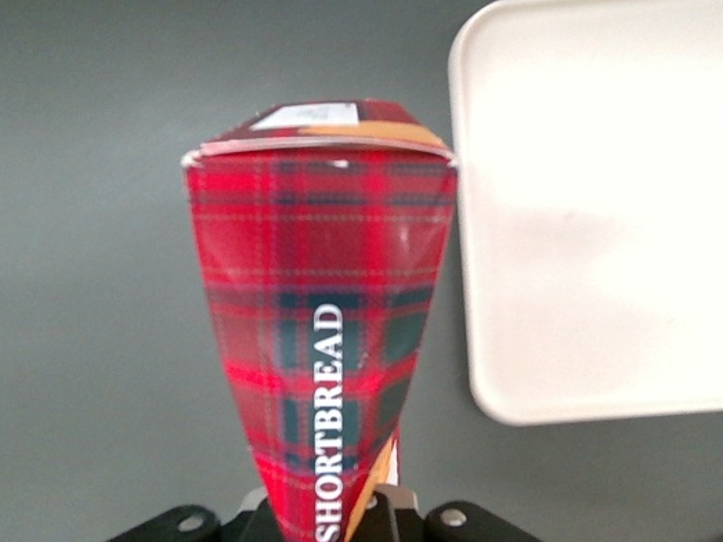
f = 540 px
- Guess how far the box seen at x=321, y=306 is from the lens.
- roughly 3.1 inches
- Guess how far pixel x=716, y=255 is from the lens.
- roughly 13.2 inches
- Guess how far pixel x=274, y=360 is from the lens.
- roughly 3.2 inches
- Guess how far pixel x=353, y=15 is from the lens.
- roughly 12.8 inches
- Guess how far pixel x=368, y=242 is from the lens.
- roughly 3.0 inches
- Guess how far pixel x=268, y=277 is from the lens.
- roughly 3.1 inches
